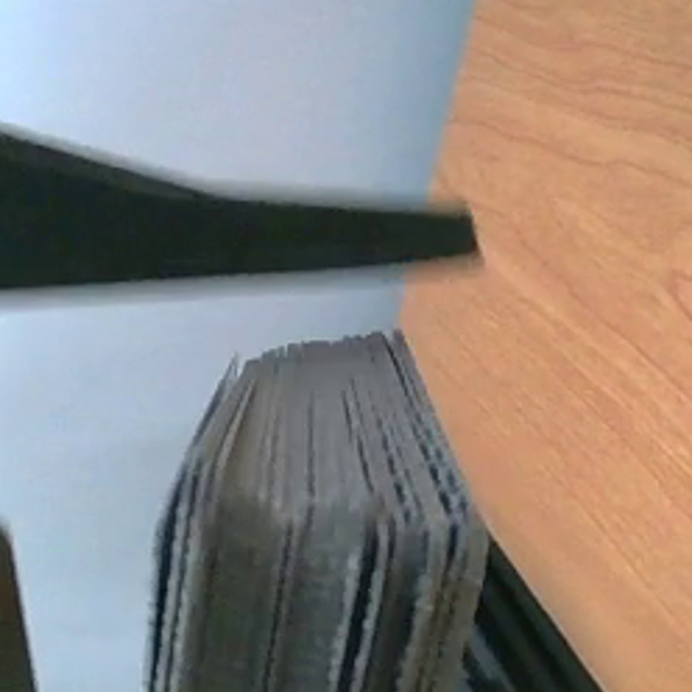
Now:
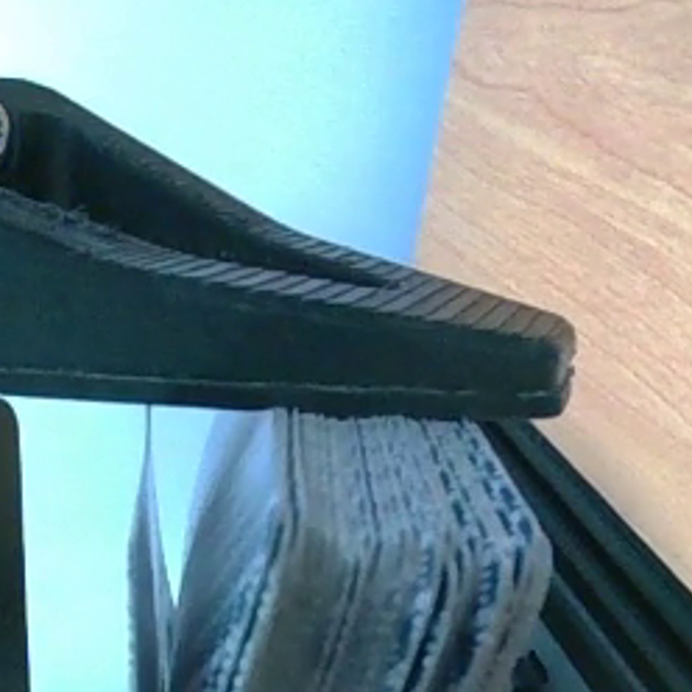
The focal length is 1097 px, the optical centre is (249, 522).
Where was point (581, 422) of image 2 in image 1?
[541, 551]
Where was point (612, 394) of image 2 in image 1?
[571, 534]
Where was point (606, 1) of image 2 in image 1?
[582, 152]
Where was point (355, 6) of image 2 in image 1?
[343, 105]
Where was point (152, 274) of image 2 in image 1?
moved
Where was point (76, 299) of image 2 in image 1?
moved
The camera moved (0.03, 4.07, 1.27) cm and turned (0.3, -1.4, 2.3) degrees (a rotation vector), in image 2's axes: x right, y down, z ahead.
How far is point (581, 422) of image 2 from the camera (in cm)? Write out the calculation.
In image 1: (541, 551)
Lens distortion: small
Without the rotation = (541, 551) rotated by (-0.3, 1.4, -2.3) degrees = (571, 545)
Shift in y = 545 − 422 = 123 px
Pixels from centre = 545 − 522 = 23 px
Depth = (focal length × move down − pixels from centre × move ahead) ÷ shift = (1097 × 4.07 − 23 × 1.27) ÷ 123 = (4464.79 − 29.21) ÷ 123 = 4435.58 ÷ 123 = 36.1 cm
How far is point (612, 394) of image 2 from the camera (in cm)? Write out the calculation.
In image 1: (571, 534)
Lens distortion: small
Without the rotation = (571, 534) rotated by (-0.3, 1.4, -2.3) degrees = (601, 526)
Shift in y = 526 − 394 = 132 px
Pixels from centre = 526 − 522 = 4 px
Depth = (focal length × move down − pixels from centre × move ahead) ÷ shift = (1097 × 4.07 − 4 × 1.27) ÷ 132 = (4464.79 − 5.08) ÷ 132 = 4459.71 ÷ 132 = 33.8 cm
